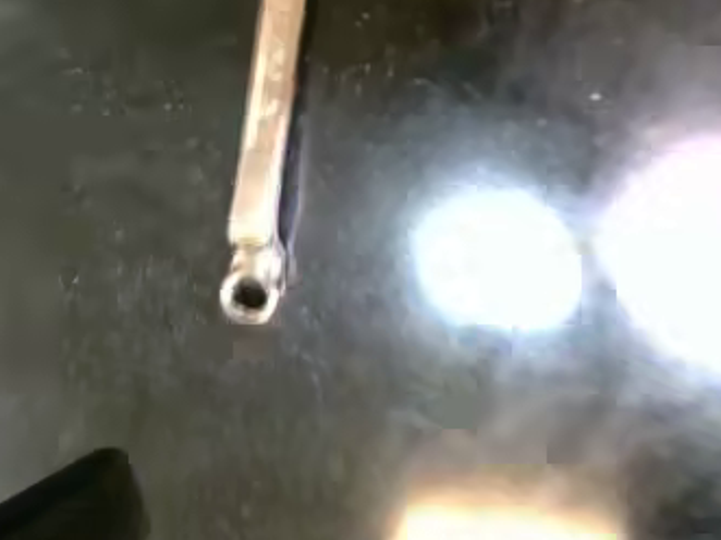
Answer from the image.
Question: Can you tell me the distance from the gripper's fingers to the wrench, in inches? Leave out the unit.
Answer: 6.1

